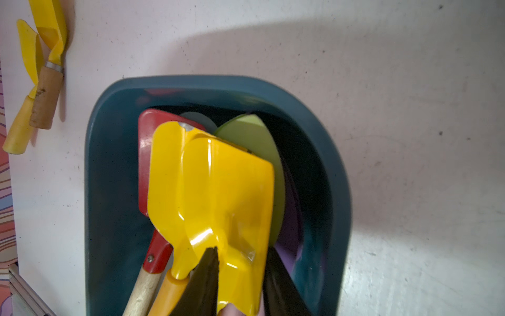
hand lateral shift for the brown wooden handle seen at <50, 77>: Left 273 mm.
sideways and up-down gripper shift to the yellow handle seen at <172, 287>: Left 52 mm / down 46 mm.
the red shovel seen at <153, 117> relative to gripper: Left 65 mm / up 55 mm / forward 60 mm.
the dark teal storage box seen at <118, 229> fingertip range: 129 mm.
the yellow handle seen at <172, 287> approach depth from fingertips: 11 mm.
